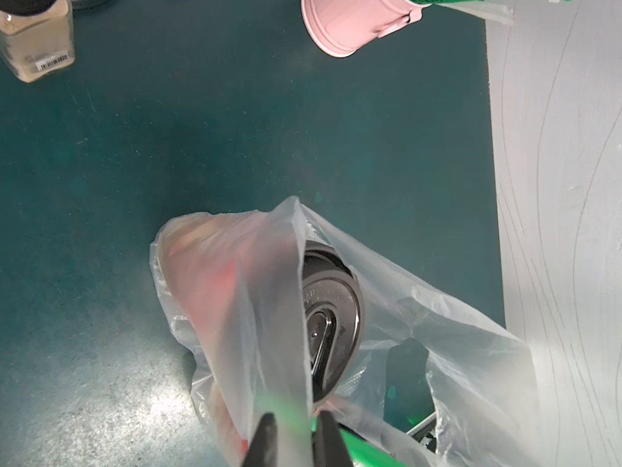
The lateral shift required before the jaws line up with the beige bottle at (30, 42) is 158 millimeters to the left.
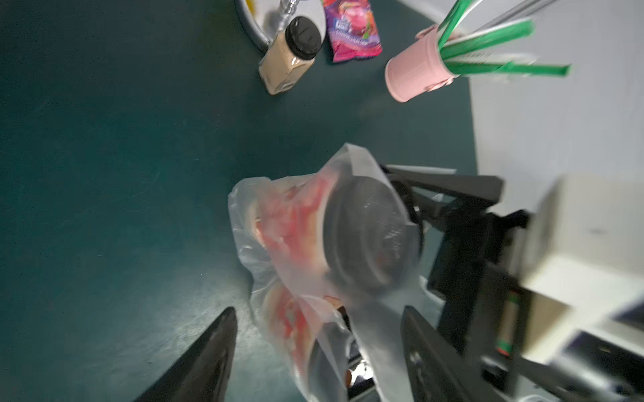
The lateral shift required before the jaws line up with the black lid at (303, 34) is 18 millimeters to the left.
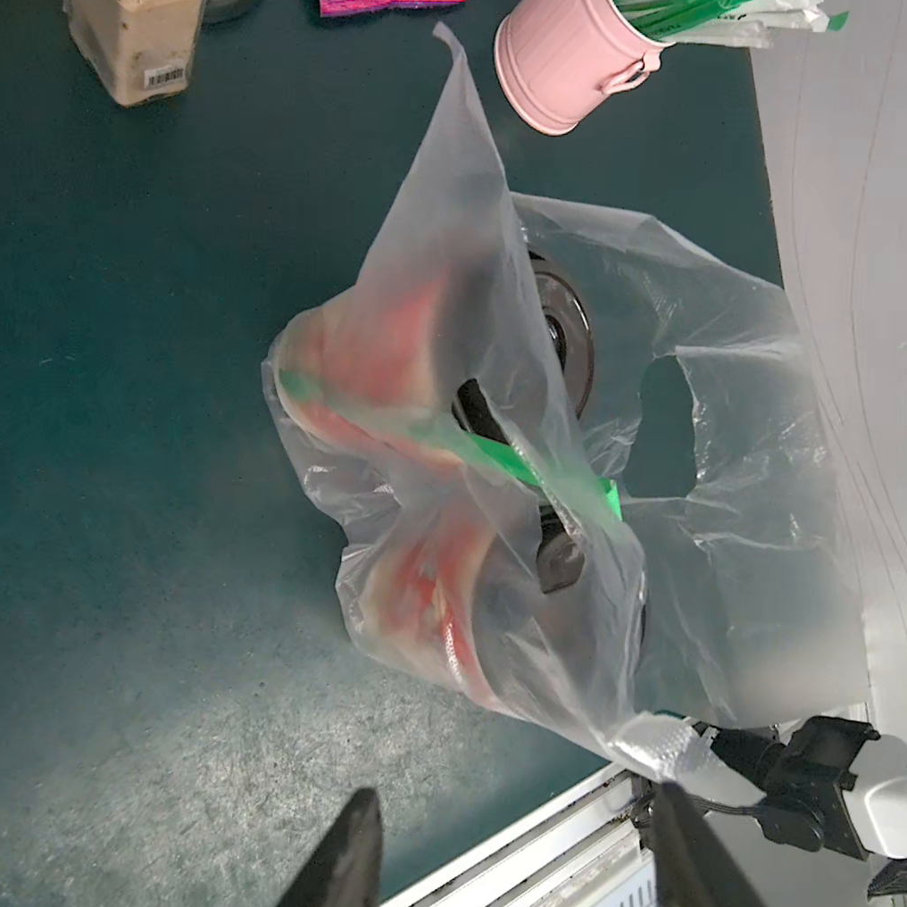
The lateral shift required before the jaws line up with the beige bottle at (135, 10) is 165 millimeters to the left.
